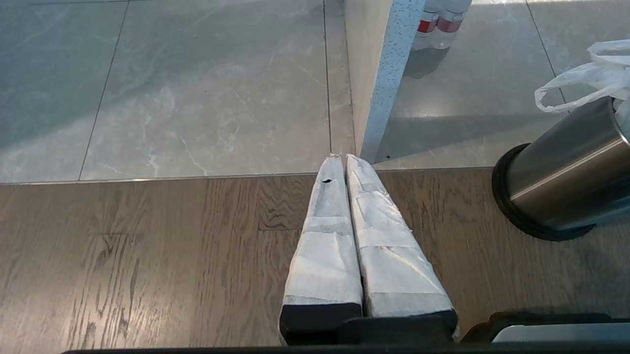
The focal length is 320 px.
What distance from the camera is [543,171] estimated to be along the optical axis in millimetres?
589

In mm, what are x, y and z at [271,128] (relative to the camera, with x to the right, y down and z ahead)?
(-106, -139, 820)

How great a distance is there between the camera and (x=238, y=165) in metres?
0.781

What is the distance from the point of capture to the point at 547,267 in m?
0.672

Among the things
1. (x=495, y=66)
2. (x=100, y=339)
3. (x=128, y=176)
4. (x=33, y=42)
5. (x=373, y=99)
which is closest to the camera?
(x=373, y=99)

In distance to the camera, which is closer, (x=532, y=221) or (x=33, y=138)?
(x=532, y=221)

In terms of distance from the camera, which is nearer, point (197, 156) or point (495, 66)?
point (197, 156)

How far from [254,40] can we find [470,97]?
2.063 ft

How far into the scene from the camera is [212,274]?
2.235 feet

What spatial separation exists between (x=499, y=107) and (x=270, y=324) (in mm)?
765

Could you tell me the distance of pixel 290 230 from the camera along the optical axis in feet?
2.350

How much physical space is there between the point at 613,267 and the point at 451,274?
342mm

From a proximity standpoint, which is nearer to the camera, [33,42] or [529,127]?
[529,127]

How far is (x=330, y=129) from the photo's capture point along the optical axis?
2.675 ft

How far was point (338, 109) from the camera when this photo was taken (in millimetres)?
837

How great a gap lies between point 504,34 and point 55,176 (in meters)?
1.262

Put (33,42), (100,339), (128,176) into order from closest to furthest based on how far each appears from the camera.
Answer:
(100,339) < (128,176) < (33,42)

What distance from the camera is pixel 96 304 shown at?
2.183ft

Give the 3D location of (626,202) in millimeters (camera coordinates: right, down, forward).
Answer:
(491, 30, 496)

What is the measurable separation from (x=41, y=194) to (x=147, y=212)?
272 millimetres

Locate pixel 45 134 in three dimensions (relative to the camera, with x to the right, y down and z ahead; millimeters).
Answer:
(-695, -126, 828)

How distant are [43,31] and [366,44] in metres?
1.023

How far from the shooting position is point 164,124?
2.726 feet
